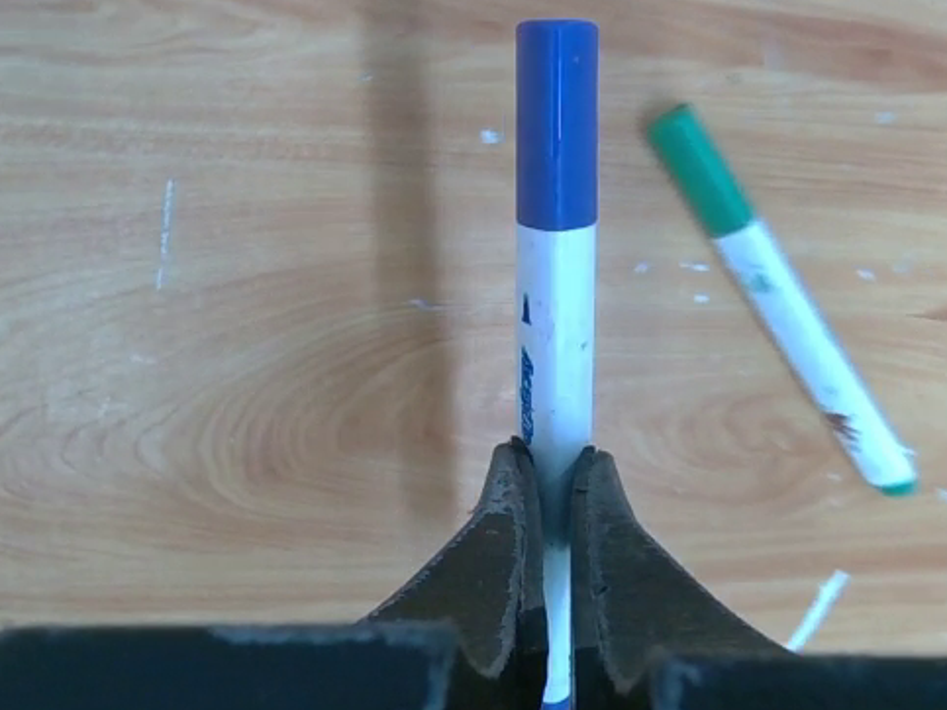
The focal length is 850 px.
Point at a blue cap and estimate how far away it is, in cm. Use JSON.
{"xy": [555, 40], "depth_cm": 12.0}
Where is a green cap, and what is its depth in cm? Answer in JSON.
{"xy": [677, 136], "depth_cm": 19.4}
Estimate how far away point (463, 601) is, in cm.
8.3
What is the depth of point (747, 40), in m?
0.202
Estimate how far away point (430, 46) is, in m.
0.180
